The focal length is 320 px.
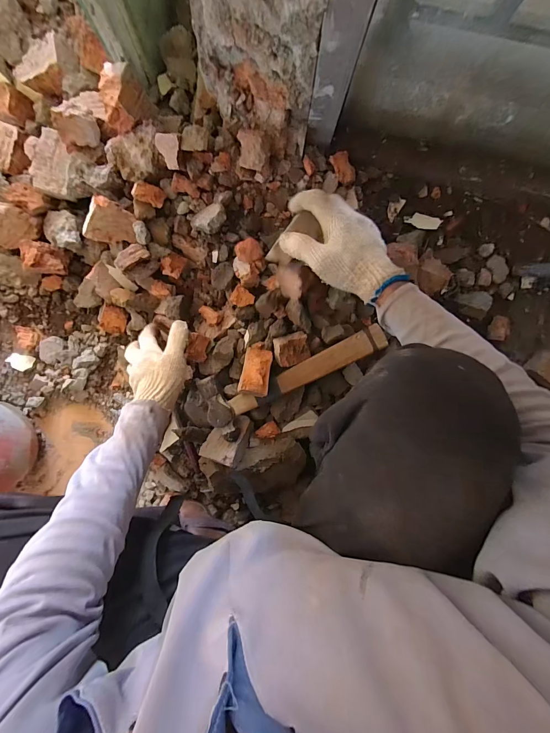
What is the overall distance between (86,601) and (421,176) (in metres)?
0.692

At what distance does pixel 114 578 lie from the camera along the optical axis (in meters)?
0.359

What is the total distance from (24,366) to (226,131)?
523 mm

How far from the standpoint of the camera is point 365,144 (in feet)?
1.602

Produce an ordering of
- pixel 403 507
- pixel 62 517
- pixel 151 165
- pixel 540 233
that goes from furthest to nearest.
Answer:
1. pixel 540 233
2. pixel 151 165
3. pixel 62 517
4. pixel 403 507

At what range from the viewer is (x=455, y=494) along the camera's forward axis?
0.214 metres

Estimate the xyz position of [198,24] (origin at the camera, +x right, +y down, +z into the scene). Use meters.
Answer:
(-0.081, -0.363, 0.338)

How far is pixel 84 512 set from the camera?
31.0 centimetres

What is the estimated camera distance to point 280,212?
0.491m

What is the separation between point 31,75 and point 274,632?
2.399 ft

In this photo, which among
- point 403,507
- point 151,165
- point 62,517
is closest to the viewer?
point 403,507

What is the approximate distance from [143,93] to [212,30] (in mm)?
127

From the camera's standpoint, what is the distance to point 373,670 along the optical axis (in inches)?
6.52

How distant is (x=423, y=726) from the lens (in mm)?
141

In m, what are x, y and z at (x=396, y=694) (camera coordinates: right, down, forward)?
(0.059, 0.158, 0.153)

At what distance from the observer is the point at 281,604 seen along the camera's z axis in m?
0.223

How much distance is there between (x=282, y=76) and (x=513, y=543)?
48.6 centimetres

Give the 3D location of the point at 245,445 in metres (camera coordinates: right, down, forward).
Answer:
(-0.051, 0.136, 0.551)

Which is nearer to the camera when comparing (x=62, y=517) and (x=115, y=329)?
(x=62, y=517)

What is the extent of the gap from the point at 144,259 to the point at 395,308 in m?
0.367

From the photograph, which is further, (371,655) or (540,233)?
(540,233)

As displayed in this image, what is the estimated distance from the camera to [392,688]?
15.6 centimetres

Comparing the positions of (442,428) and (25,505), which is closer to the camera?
(442,428)
